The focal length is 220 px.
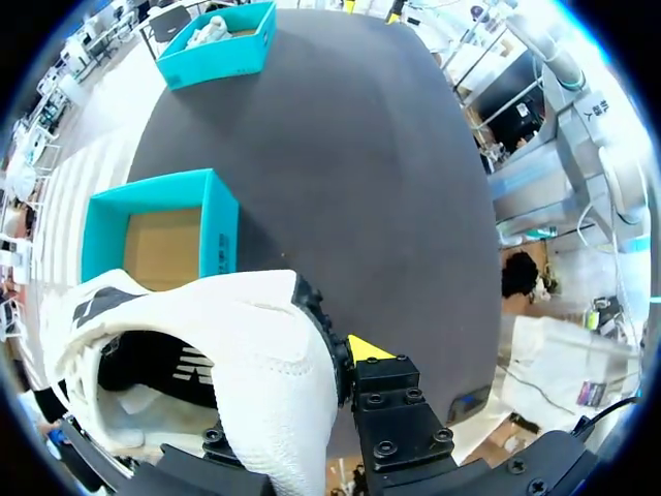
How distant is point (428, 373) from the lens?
0.402 meters

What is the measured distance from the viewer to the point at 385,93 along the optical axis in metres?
0.474

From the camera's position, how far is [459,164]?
0.477 meters

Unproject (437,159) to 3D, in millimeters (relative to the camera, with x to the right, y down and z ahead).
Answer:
(274, -235, 466)

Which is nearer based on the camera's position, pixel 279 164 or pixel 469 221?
pixel 279 164

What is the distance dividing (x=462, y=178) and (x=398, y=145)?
19.6 centimetres

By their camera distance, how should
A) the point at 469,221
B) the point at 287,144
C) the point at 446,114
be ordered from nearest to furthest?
the point at 287,144
the point at 469,221
the point at 446,114

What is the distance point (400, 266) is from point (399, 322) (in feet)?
0.374

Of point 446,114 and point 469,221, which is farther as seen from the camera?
point 446,114

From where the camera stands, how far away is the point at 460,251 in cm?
44.5

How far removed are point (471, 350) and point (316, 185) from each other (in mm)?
537

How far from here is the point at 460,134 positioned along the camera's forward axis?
496mm

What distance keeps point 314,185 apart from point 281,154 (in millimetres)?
99

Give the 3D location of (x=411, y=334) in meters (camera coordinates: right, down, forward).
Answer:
(0.171, 0.167, 0.406)

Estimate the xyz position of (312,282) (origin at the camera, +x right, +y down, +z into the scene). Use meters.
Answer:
(-0.029, 0.053, 0.390)

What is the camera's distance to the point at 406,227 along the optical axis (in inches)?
16.91

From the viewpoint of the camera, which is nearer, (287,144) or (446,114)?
(287,144)

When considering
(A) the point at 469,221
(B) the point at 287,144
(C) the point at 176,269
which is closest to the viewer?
(C) the point at 176,269

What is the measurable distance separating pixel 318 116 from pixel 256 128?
0.144 metres

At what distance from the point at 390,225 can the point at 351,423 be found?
43.2 cm

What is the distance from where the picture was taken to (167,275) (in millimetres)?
344

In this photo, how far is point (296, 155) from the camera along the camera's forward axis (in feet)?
1.360

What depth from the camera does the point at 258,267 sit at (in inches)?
14.94
